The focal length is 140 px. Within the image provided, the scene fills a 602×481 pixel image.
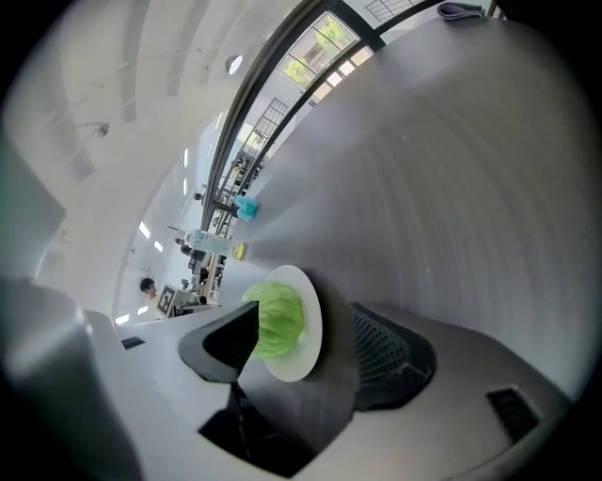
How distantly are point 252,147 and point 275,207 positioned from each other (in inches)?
187.30

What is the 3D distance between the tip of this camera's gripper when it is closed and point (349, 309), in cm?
5.3

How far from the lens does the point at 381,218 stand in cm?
11.6

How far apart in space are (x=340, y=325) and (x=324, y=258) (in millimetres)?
72

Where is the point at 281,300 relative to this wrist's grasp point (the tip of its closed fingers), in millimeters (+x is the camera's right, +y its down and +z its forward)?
(-12, 13, 34)

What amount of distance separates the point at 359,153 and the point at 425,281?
0.532 ft

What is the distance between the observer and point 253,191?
2.011 feet

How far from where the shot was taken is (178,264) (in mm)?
3064

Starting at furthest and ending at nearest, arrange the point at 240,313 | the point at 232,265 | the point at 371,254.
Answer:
the point at 232,265 > the point at 371,254 > the point at 240,313

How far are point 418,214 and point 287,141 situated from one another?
51.9cm

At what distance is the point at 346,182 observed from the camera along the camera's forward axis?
16.6 centimetres

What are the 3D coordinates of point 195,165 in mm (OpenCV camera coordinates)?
(-3106, -2128, 3381)

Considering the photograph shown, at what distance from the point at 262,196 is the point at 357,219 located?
383 millimetres

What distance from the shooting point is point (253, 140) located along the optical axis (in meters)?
3.918

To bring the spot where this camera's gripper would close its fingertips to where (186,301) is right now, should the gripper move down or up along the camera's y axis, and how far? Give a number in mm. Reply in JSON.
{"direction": "down", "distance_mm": 73}

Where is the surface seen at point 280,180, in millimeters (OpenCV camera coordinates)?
(-51, -152, 363)

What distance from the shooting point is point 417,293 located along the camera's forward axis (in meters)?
0.076

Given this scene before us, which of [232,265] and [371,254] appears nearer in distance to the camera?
[371,254]

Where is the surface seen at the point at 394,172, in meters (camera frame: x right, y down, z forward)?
(0.091, -0.063, 0.115)

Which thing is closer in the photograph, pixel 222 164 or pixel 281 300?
pixel 281 300

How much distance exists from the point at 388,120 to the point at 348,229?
0.501 ft

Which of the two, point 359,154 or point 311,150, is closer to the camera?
point 359,154

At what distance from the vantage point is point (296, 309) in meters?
0.140

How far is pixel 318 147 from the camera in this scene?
10.05 inches

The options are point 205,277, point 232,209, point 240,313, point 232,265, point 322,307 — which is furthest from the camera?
point 205,277

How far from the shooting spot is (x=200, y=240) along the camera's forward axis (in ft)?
1.174

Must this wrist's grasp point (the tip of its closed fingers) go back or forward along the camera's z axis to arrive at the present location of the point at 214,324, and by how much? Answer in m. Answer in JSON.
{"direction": "back", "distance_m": 0.041}
